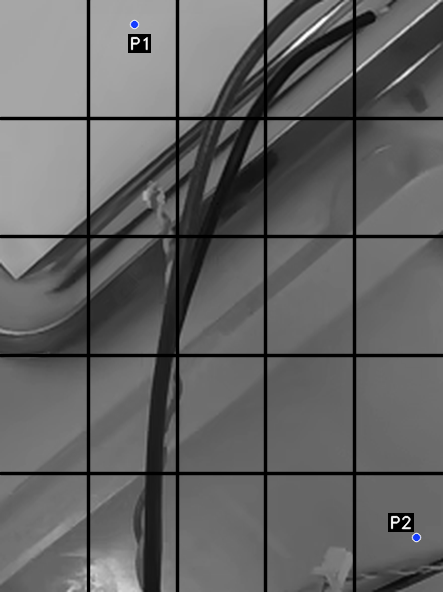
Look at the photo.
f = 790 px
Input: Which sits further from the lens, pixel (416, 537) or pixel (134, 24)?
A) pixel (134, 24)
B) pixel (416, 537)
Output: B) pixel (416, 537)
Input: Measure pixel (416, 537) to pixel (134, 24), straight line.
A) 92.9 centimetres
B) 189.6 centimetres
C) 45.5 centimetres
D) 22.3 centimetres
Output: D) 22.3 centimetres
